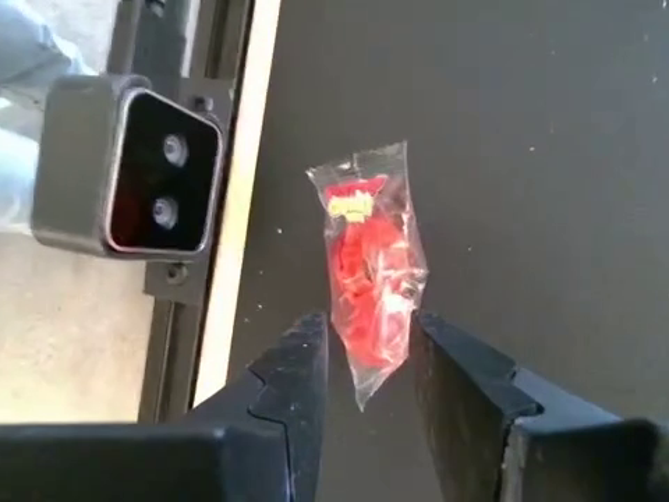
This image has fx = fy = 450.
Q1. How far back from the spot at 492,410 is the spot at 336,237 along the optical axis?
A1. 8.0 centimetres

Q2. How far back from the spot at 266,371 is the spot at 462,230 along the optical axis?
A2. 6.9 centimetres

Q3. How far back from the spot at 600,286 is the spot at 262,67 along the optical axis?
A3. 2.7 centimetres

Q4. How far away does the spot at 552,299 sit from the point where this was shot?
A4. 13.4 centimetres

